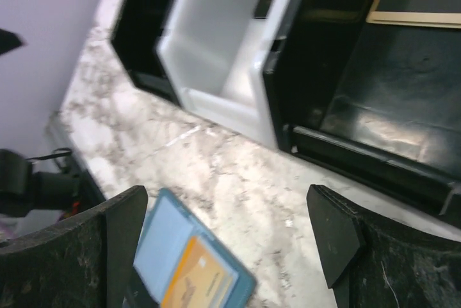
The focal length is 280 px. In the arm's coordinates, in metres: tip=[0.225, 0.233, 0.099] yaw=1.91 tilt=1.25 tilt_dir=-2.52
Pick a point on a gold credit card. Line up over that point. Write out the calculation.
Gold credit card: at (201, 285)
Where the gripper would land: (303, 202)
Offset right in the picture ≈ -0.103 m
Offset up in the picture ≈ -0.067 m
Picture right, in the arm's axes = (cos(yaw), sin(yaw)) = (cos(1.91), sin(1.91)) = (-0.333, 0.943)
Picture up, in the arm's axes = (-sin(yaw), cos(yaw)) = (-0.943, -0.333)
Move = offset right × picture right + offset up × picture up = -0.103 × (-0.333, 0.943) + (-0.067) × (-0.943, -0.333) = (0.097, -0.075) m
Goal = tip + move = (0.225, 0.233) + (0.097, -0.075) = (0.322, 0.158) m
Distance to move = √(0.097² + (-0.075)²) = 0.123 m
Already lined up (within 0.02 m)? 0.123 ≥ 0.02, so no
